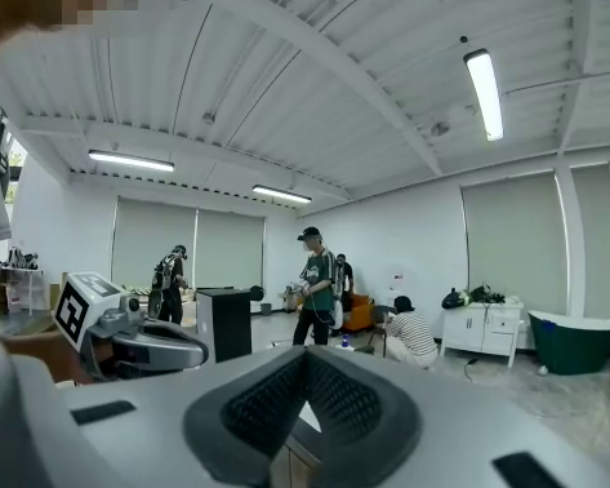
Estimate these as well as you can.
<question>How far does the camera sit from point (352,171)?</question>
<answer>Approximately 3185 millimeters</answer>
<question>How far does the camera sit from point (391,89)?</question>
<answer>Approximately 1465 millimeters</answer>
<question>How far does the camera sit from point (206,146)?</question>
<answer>Approximately 2331 millimeters</answer>
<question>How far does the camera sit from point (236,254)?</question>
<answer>Approximately 4633 millimeters</answer>
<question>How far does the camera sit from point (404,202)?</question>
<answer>Approximately 3325 millimeters</answer>
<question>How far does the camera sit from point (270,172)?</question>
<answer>Approximately 2904 millimeters</answer>
